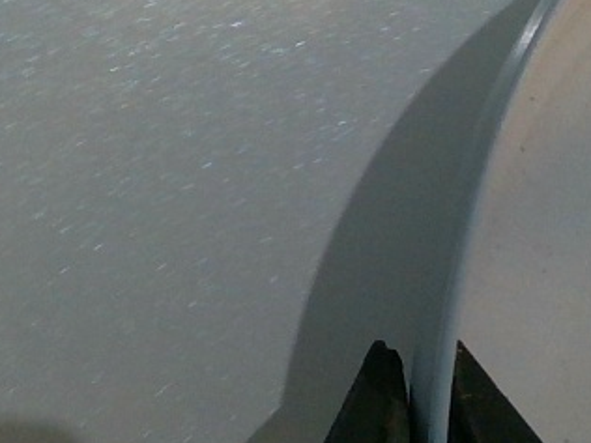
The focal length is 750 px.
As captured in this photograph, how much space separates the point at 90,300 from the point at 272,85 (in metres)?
0.039

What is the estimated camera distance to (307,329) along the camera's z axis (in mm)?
109

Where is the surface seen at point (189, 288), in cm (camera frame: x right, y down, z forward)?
(-1.4, 0.9, 10.4)

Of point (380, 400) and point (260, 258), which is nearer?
point (380, 400)

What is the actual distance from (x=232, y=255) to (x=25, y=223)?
27 mm

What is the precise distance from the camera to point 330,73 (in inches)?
4.29

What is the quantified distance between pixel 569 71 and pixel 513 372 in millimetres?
47

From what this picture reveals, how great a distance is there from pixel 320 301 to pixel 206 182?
0.95 inches

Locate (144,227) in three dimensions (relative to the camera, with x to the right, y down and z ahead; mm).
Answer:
(-20, 1, 102)

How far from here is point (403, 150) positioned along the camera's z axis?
0.112 metres

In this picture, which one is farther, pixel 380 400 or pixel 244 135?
pixel 244 135

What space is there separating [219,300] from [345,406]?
0.094 feet

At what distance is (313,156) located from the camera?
109 mm

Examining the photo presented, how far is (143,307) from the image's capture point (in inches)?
4.03

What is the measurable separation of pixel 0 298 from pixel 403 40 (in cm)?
6.7

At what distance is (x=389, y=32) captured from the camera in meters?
0.111

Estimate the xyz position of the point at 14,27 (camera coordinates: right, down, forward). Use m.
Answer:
(-0.036, -0.025, 0.096)

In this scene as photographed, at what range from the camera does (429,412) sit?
0.271ft

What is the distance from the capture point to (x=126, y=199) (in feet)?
0.332

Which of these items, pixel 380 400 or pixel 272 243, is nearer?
pixel 380 400

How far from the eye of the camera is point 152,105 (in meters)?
0.102
